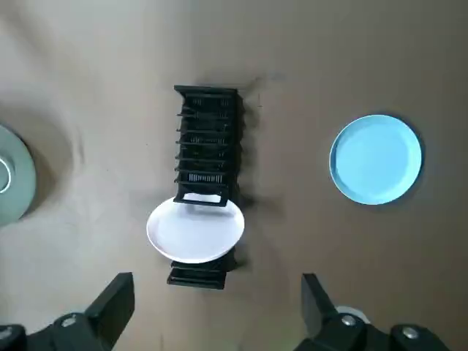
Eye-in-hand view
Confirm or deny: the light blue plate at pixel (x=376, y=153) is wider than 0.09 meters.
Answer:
yes
